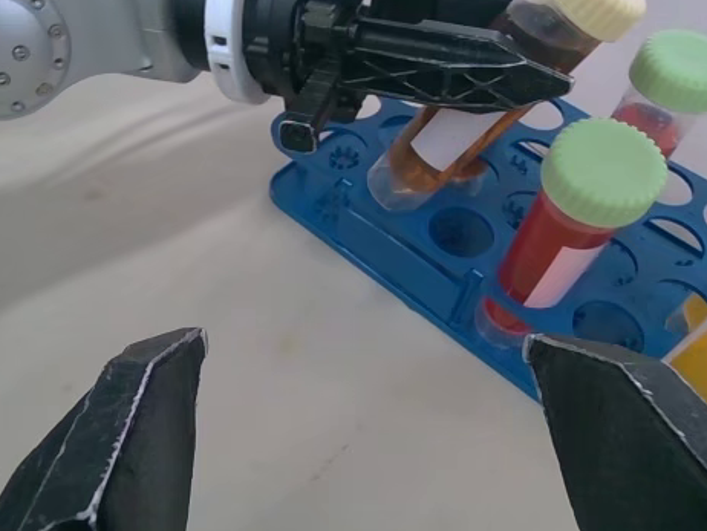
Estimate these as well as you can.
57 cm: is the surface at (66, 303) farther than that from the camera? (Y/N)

N

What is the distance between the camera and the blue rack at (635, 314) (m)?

0.247 m

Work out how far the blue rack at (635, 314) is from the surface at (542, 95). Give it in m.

0.101 m

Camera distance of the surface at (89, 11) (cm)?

20.6 cm

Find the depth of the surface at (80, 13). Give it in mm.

204 mm

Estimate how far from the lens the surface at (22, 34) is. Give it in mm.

194 mm

